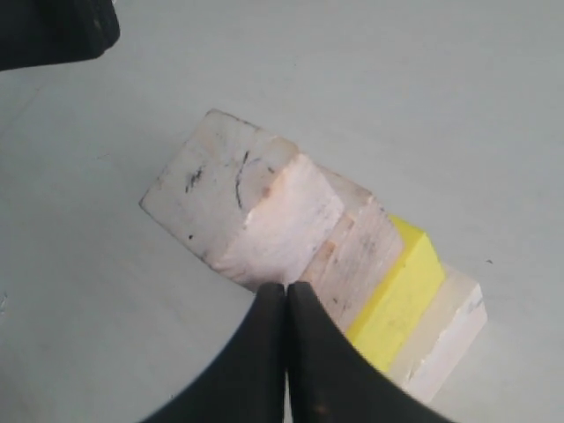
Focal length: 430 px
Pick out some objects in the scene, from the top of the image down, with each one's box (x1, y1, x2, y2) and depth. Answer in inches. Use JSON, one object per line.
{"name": "white block", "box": [141, 110, 344, 289], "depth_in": 4.7}
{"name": "white block", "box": [301, 166, 403, 330], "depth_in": 6.0}
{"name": "yellow block", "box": [346, 216, 445, 373], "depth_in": 7.4}
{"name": "white block", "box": [388, 265, 487, 404], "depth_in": 8.5}

